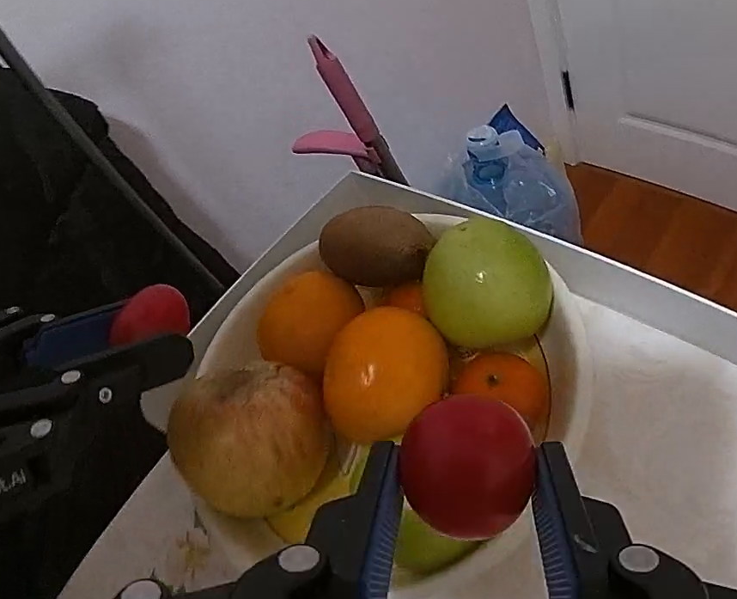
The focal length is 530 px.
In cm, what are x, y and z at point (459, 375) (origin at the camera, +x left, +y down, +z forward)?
(-3.8, 3.2, 21.6)

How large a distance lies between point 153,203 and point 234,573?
18.85 inches

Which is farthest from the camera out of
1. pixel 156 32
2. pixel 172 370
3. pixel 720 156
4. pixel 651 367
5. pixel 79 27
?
pixel 720 156

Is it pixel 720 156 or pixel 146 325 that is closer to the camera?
pixel 146 325

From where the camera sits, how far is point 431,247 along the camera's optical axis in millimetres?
241

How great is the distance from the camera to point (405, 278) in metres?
0.245

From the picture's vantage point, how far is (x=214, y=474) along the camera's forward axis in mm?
198

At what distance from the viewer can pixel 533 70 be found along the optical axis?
1149 millimetres

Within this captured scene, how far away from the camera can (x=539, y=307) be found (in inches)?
8.08

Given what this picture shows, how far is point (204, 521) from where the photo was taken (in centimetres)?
21.8

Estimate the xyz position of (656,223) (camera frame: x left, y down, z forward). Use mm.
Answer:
(-689, -192, 1129)

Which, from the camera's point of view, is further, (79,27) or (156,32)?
(156,32)

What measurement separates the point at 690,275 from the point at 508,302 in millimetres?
1045

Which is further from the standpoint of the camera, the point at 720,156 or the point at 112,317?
the point at 720,156

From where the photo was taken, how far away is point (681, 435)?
18.6cm

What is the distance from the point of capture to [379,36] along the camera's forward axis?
0.835m

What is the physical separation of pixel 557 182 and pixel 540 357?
686 millimetres

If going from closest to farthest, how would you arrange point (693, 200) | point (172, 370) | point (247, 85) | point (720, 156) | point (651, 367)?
point (172, 370) → point (651, 367) → point (247, 85) → point (720, 156) → point (693, 200)

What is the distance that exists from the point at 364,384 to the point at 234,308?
0.421ft

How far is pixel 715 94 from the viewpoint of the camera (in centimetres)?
86.8

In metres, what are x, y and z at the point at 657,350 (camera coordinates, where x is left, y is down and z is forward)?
(-0.129, 0.022, 0.211)

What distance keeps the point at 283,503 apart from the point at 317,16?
2.472 ft

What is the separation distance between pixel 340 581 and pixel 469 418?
4.8 centimetres
